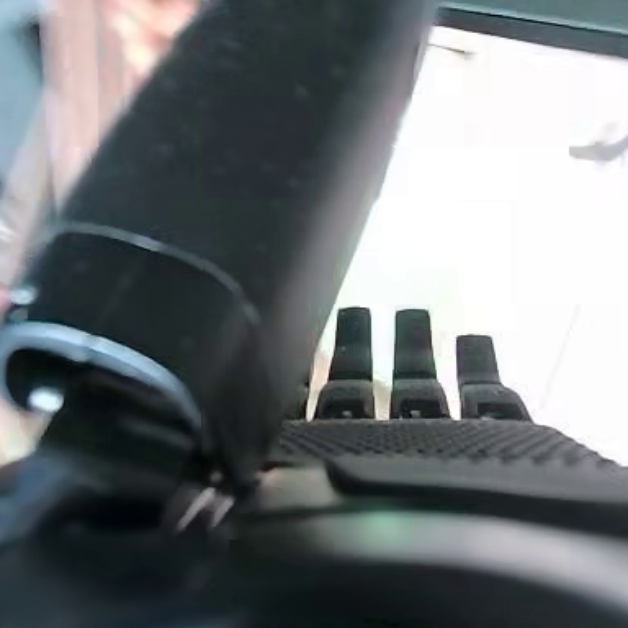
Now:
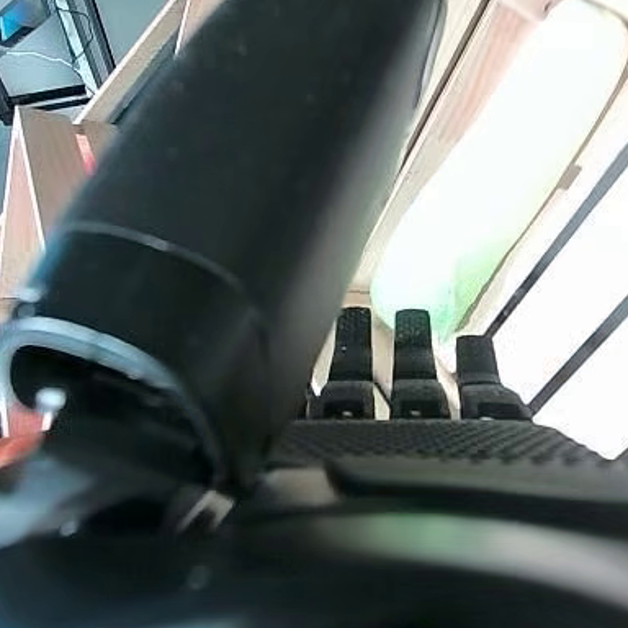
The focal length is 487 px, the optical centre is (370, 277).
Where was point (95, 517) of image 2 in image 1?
on the gripper
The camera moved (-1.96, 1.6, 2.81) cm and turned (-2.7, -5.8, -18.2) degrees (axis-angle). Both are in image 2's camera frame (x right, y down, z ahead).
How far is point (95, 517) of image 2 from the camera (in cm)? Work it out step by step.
Match in image 1: it moves with the camera, so can't triangulate
Depth ≈ 5.0 cm
